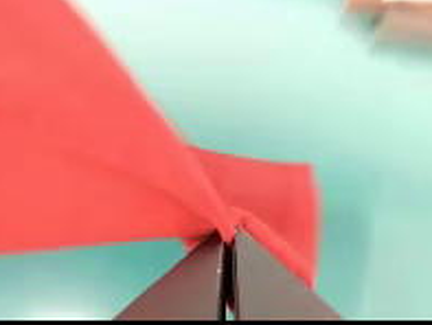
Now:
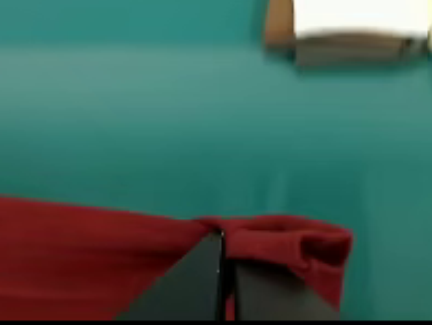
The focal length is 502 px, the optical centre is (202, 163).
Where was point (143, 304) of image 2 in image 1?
on the gripper
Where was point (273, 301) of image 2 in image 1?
on the gripper
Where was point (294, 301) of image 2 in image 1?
on the gripper
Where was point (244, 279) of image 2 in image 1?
on the gripper
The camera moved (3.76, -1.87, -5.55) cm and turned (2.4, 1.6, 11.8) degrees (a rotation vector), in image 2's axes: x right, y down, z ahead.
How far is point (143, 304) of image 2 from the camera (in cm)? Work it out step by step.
Match in image 1: it moves with the camera, so can't triangulate
Depth: about 11.2 cm
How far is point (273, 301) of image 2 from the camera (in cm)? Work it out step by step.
Match in image 1: it moves with the camera, so can't triangulate
Depth: about 11.2 cm
